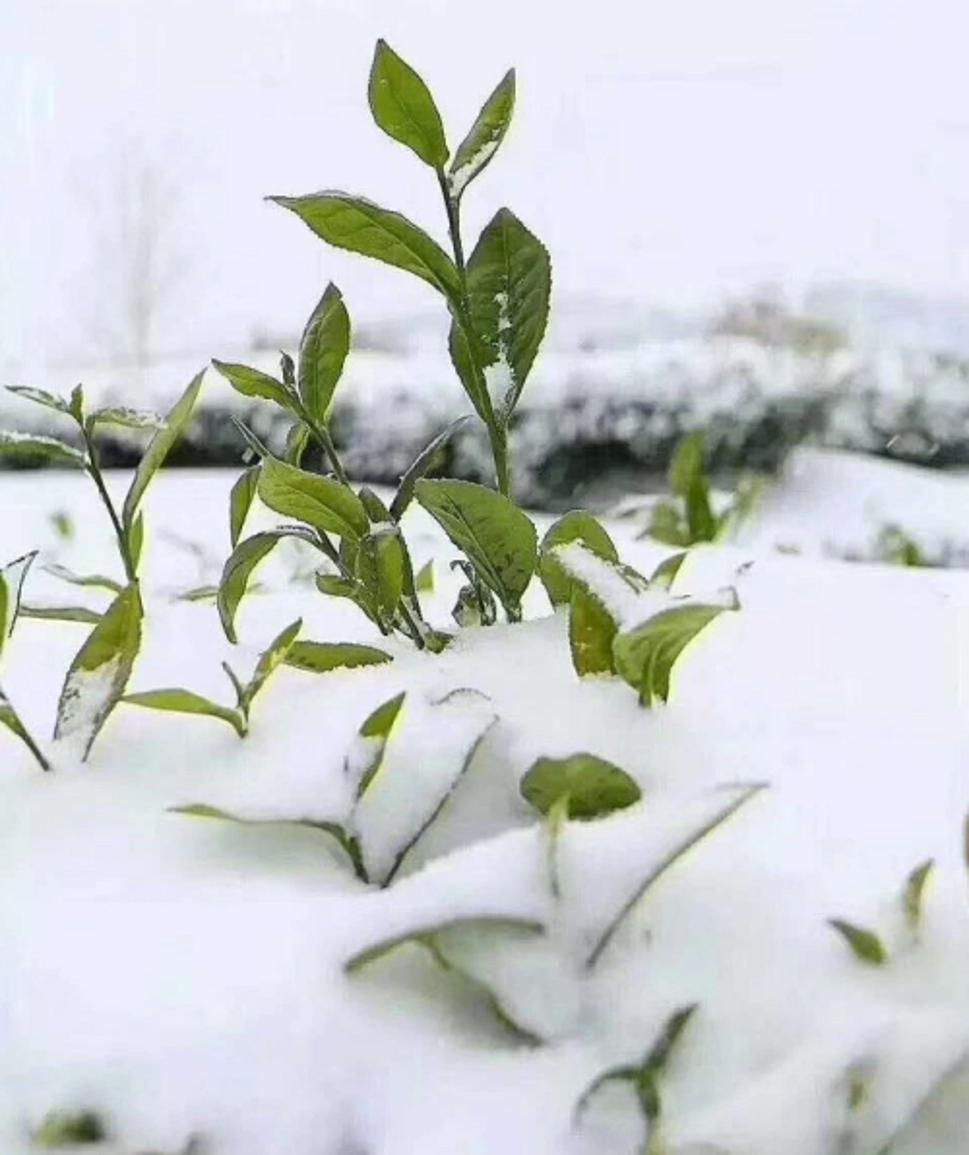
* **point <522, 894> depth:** 331 millimeters
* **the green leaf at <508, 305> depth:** 443 millimeters
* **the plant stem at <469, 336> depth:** 442 millimeters
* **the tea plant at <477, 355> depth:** 445 millimeters
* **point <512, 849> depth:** 339 millimeters
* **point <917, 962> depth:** 324 millimeters
